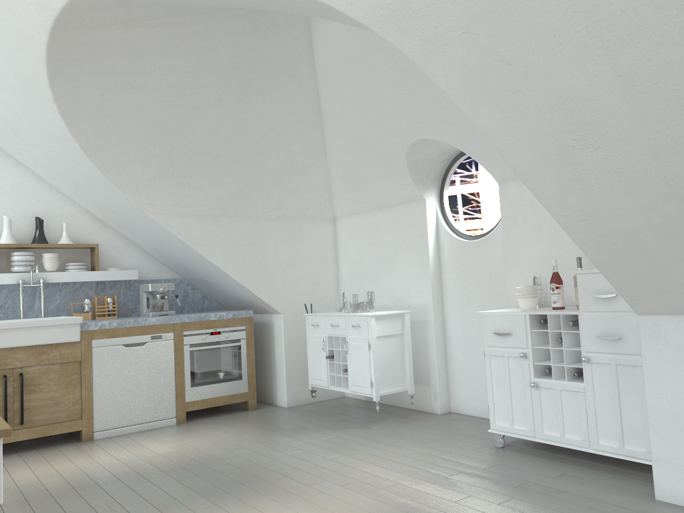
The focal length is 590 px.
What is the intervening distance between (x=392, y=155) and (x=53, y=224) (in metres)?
3.34

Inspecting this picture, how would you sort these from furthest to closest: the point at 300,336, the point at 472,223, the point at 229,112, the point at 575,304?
the point at 472,223
the point at 300,336
the point at 229,112
the point at 575,304

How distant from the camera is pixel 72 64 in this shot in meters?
3.74

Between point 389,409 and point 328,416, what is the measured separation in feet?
1.87

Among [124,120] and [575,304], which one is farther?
[124,120]

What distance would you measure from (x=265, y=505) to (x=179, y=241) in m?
2.86

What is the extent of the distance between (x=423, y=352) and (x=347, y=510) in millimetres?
2399

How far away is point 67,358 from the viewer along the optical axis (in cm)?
481

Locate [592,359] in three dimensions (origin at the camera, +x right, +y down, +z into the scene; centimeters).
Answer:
(145, 70, 342)

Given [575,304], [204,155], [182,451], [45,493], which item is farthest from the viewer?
[204,155]

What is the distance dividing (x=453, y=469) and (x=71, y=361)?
3.17 meters

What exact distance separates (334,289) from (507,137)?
4.08 meters

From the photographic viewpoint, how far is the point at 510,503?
9.81 ft

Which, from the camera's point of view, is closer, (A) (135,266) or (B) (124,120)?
(B) (124,120)

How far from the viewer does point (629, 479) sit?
3.23 m

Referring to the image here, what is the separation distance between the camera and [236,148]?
201 inches

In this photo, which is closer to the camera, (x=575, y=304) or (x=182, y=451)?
(x=575, y=304)

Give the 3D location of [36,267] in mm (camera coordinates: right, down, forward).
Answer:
(-2642, 249, 5119)

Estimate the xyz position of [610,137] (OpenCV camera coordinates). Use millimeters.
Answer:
(967, -363, 2134)

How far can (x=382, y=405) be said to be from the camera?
18.4 ft

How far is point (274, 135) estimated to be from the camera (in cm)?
512

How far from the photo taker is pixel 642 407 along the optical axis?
10.5 feet

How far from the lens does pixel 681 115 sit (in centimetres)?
192
